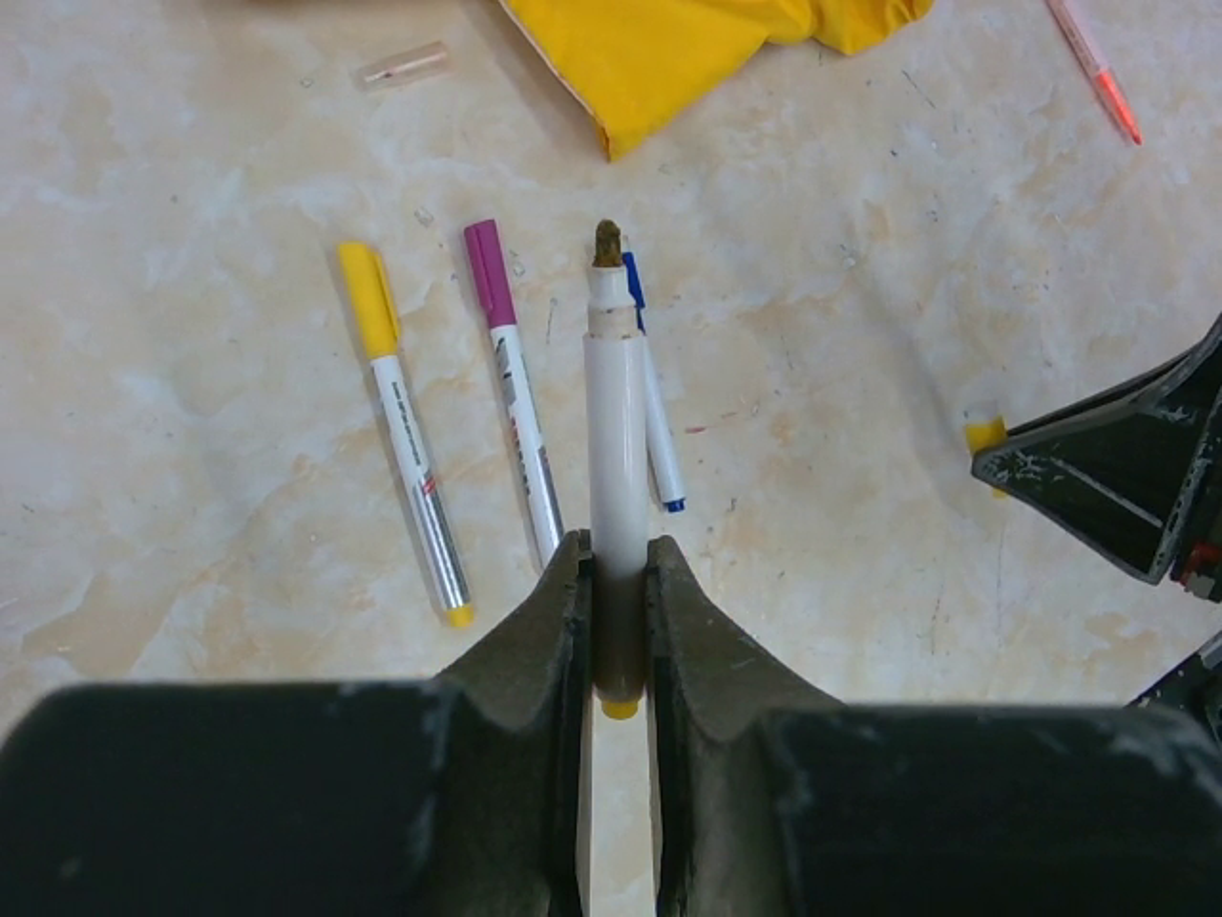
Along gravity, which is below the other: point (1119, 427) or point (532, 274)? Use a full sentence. Of point (1119, 427) and point (532, 274), point (532, 274) is lower.
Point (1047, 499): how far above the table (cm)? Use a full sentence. Relative to the table, the height of point (1047, 499) is 6.7 cm.
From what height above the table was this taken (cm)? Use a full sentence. The lens's height over the table is 28.1 cm.
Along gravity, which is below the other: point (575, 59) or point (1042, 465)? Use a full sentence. The one that's lower is point (575, 59).
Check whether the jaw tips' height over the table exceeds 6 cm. yes
